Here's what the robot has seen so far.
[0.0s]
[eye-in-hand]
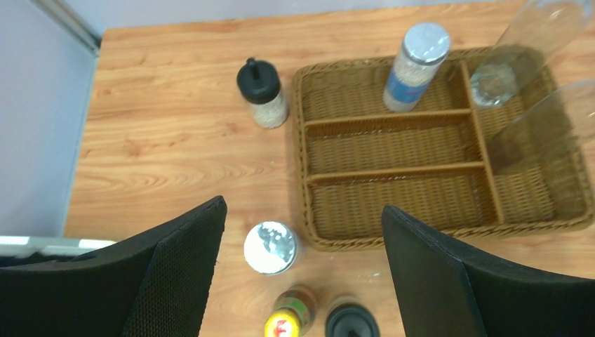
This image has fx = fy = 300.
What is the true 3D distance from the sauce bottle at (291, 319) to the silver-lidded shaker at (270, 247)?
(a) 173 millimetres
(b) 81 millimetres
(b)
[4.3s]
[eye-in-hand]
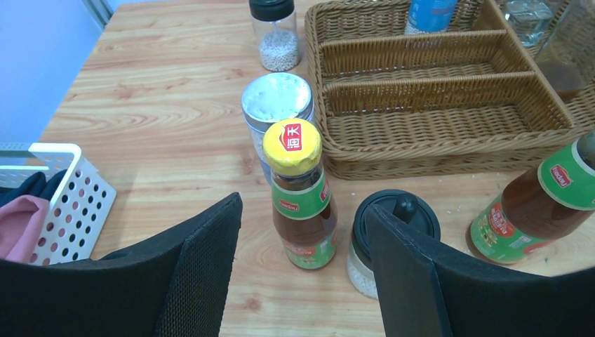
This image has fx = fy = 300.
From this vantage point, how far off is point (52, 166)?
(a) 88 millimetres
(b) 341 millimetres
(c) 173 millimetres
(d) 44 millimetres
(b)
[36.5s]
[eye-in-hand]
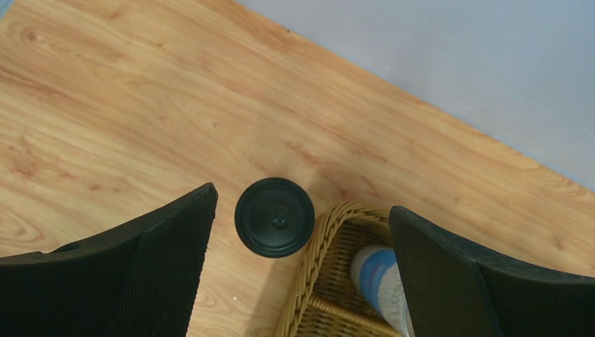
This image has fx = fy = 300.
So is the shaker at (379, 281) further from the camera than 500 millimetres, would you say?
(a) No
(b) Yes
(a)
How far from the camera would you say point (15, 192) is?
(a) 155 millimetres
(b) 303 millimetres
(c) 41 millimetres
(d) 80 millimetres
(b)
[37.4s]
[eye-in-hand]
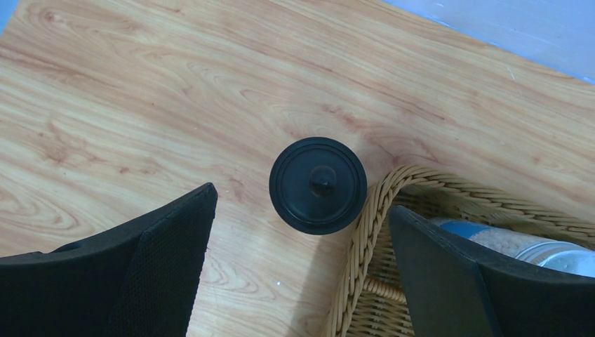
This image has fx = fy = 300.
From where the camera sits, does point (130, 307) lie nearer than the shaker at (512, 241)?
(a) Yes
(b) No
(a)
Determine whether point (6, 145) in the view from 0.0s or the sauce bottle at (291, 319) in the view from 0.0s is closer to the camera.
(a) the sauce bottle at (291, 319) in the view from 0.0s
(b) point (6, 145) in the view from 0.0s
(a)
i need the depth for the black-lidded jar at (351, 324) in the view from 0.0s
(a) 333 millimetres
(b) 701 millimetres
(a)
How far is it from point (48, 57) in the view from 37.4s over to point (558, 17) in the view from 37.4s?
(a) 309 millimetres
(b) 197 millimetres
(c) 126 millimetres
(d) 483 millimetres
(d)
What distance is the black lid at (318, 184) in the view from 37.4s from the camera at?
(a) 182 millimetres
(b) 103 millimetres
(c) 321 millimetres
(a)
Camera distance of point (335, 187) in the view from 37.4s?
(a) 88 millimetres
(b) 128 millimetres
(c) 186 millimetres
(c)
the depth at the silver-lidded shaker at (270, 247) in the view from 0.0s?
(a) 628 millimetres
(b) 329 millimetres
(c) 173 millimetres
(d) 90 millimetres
(b)
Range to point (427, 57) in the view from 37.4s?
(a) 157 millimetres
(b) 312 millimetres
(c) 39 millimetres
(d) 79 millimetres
(b)
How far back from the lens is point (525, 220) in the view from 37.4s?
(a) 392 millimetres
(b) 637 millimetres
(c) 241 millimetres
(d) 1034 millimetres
(c)
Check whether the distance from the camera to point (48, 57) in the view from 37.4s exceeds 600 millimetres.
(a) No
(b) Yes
(a)
